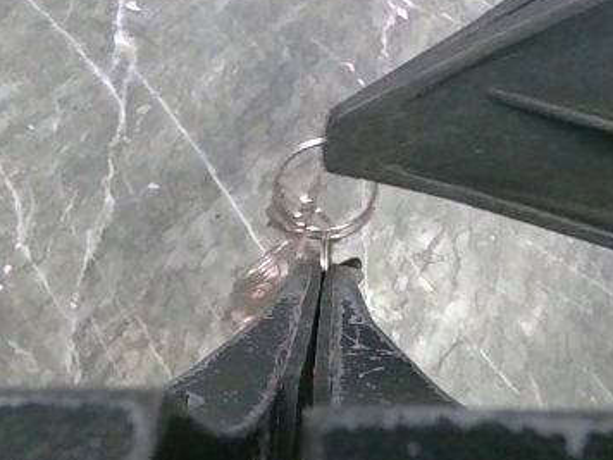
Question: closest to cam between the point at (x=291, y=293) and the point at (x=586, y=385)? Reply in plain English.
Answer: Between the point at (x=291, y=293) and the point at (x=586, y=385), the one that comes first in depth is the point at (x=291, y=293).

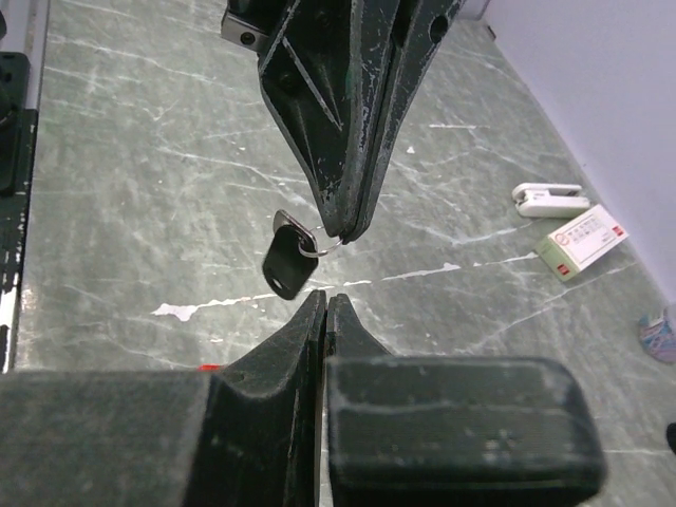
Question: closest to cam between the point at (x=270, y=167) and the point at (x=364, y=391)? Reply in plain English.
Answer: Between the point at (x=270, y=167) and the point at (x=364, y=391), the one that comes first in depth is the point at (x=364, y=391).

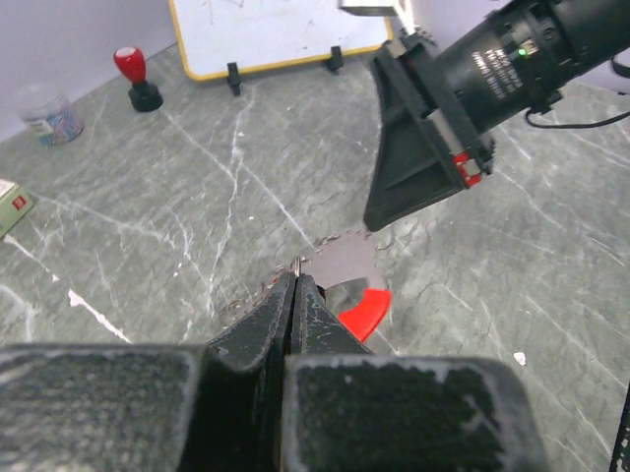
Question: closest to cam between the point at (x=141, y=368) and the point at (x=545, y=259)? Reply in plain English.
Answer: Between the point at (x=141, y=368) and the point at (x=545, y=259), the one that comes first in depth is the point at (x=141, y=368).

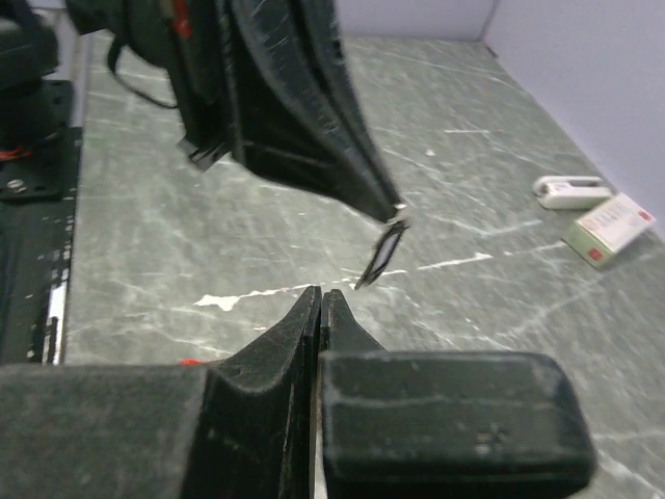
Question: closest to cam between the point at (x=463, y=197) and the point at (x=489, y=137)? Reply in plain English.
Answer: Between the point at (x=463, y=197) and the point at (x=489, y=137), the one that comes first in depth is the point at (x=463, y=197).

